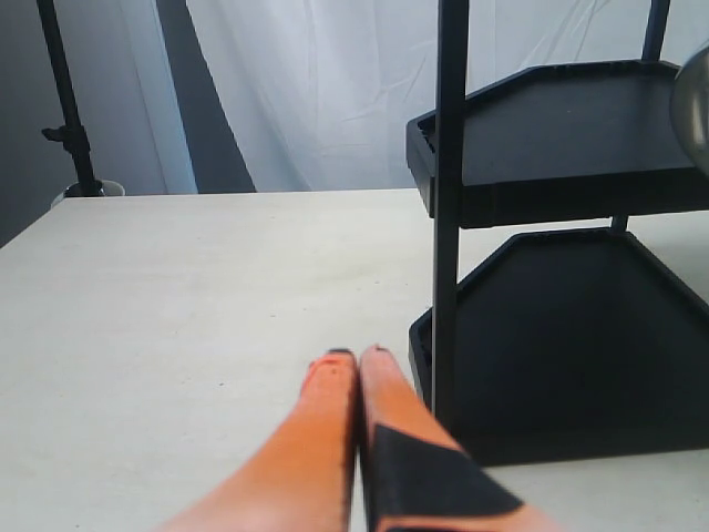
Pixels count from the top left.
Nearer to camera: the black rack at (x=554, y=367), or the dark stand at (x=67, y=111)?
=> black rack
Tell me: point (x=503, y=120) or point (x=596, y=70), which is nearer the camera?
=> point (x=503, y=120)
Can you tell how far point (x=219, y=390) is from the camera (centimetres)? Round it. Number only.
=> 41
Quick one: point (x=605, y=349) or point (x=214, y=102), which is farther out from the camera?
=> point (x=214, y=102)
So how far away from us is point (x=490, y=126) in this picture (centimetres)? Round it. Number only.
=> 35
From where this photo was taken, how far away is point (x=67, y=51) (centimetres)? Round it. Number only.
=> 93
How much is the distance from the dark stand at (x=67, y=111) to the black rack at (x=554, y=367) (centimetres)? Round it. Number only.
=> 72
